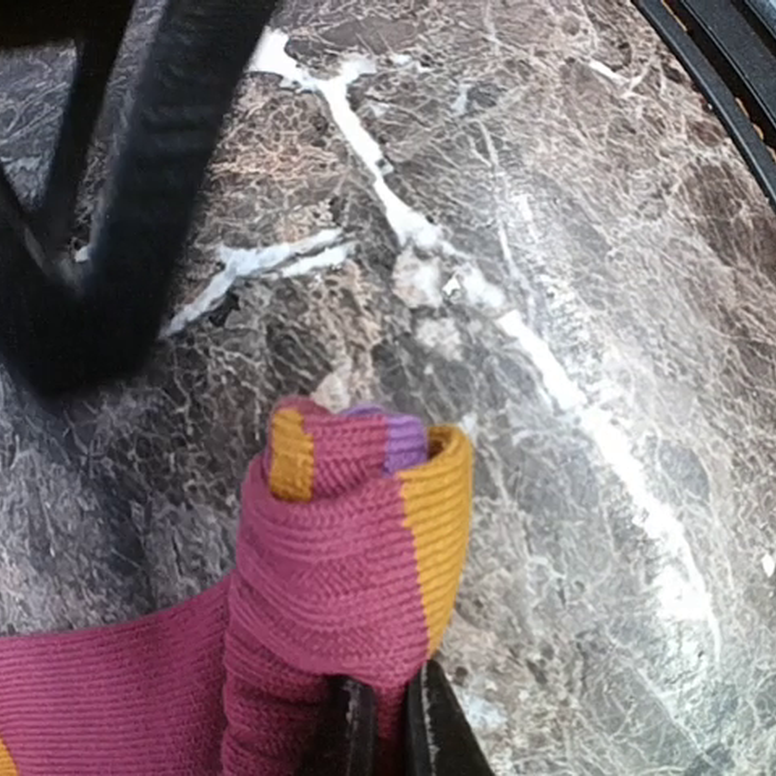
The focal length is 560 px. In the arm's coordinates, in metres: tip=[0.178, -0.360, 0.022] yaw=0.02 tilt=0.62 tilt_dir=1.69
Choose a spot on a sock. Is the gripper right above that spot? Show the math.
Sock: at (209, 686)
Going straight down, the gripper lands at: (391, 684)
Offset right in the picture ≈ -0.036 m
Offset up in the picture ≈ -0.003 m
Picture right, in the arm's axes = (cos(yaw), sin(yaw)) = (cos(0.02), sin(0.02)) = (1.000, 0.020)
Picture up, in the arm's axes = (-sin(yaw), cos(yaw)) = (-0.020, 1.000)
Move = offset right × picture right + offset up × picture up = -0.036 × (1.000, 0.020) + (-0.003) × (-0.020, 1.000) = (-0.036, -0.004) m
Target = tip + move = (0.178, -0.360) + (-0.036, -0.004) = (0.142, -0.364) m
Distance to move = √((-0.036)² + (-0.004)²) = 0.036 m
Lined up (within 0.02 m)? 0.036 ≥ 0.02, so no
